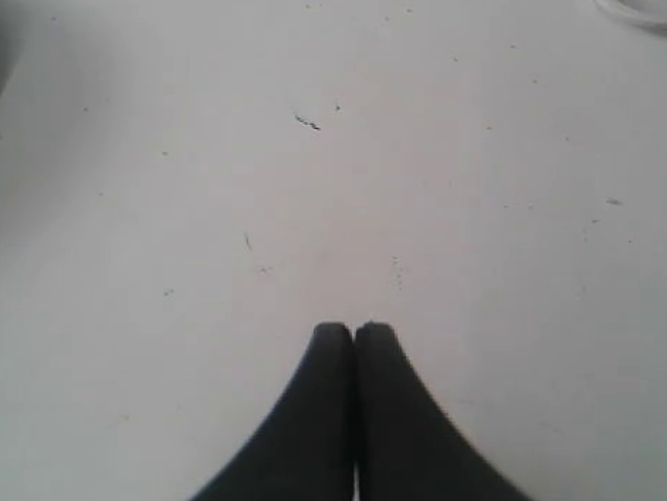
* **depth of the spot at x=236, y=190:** 291 mm
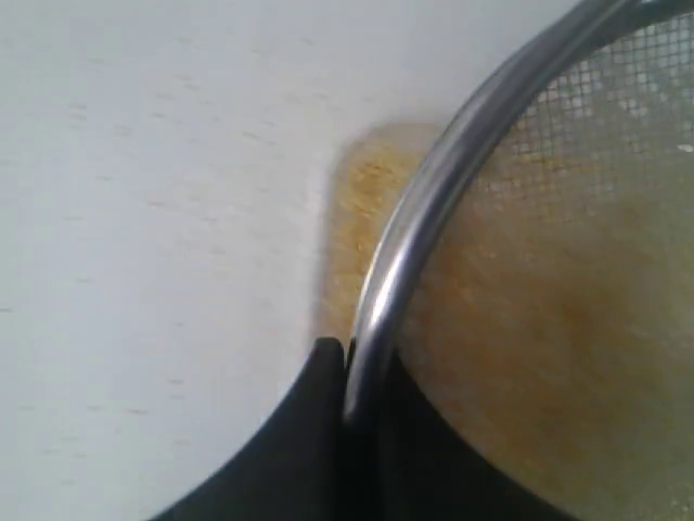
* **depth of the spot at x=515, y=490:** 65 mm
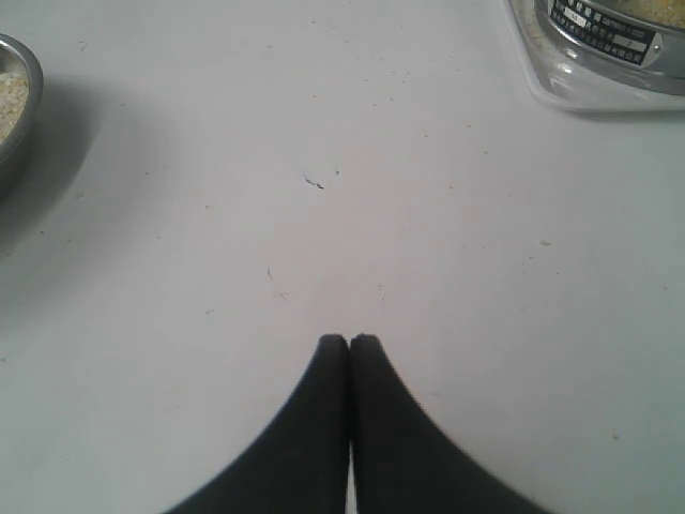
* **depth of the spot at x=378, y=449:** 74 mm
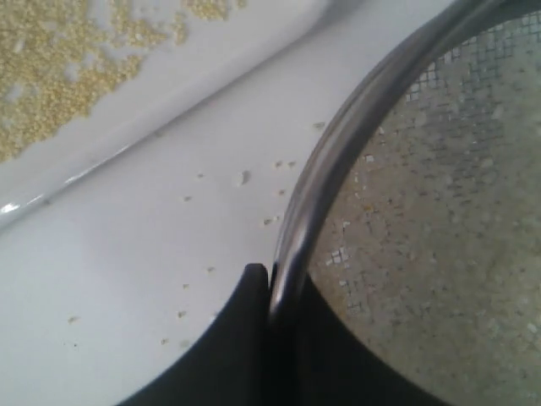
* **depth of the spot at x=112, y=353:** 145 mm
